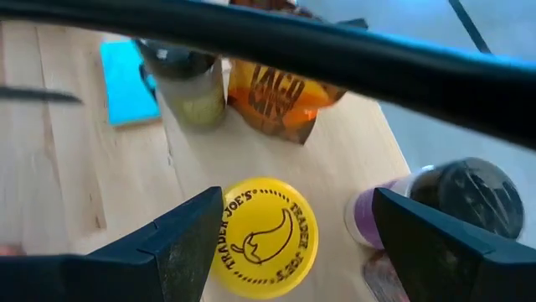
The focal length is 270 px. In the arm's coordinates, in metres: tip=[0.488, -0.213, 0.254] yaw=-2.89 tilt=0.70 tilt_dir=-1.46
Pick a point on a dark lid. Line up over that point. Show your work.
Dark lid: at (172, 61)
Spot straight below the gripper: (256, 231)
Error right in the picture ≈ -0.059 m
Error up in the picture ≈ 0.066 m
Picture right, in the arm's axes = (cos(yaw), sin(yaw)) = (cos(-2.89), sin(-2.89)) = (-0.969, -0.249)
Picture up, in the arm's axes = (-sin(yaw), cos(yaw)) = (0.249, -0.969)
Move = error right × picture right + error up × picture up = -0.059 × (-0.969, -0.249) + 0.066 × (0.249, -0.969) = (0.074, -0.049) m
New position = tip + move = (0.488, -0.213) + (0.074, -0.049) = (0.562, -0.262) m
Length of the move = √(0.074² + (-0.049)²) = 0.089 m
Already lined up (within 0.02 m)? 0.089 ≥ 0.02, so no
